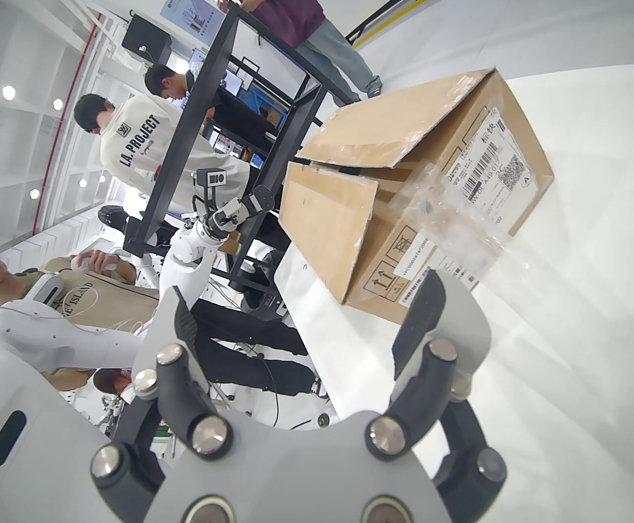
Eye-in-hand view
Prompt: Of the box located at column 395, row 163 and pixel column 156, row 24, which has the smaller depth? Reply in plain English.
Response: Between the box located at column 395, row 163 and pixel column 156, row 24, the one that comes first in depth is the box located at column 395, row 163.

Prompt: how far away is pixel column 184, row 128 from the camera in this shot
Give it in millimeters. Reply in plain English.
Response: The estimated depth of pixel column 184, row 128 from the camera is 690 millimeters.

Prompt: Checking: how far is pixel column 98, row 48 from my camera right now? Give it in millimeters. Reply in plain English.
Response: The distance between the lens and pixel column 98, row 48 is 3470 millimeters.

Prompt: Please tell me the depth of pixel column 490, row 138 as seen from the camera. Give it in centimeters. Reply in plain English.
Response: From the lens, pixel column 490, row 138 is about 21 centimeters away.

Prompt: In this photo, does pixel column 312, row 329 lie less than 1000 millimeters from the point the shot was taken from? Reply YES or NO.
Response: YES

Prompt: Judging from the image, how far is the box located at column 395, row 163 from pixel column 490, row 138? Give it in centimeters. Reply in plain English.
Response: The actual distance between the box located at column 395, row 163 and pixel column 490, row 138 is close to 11 centimeters.

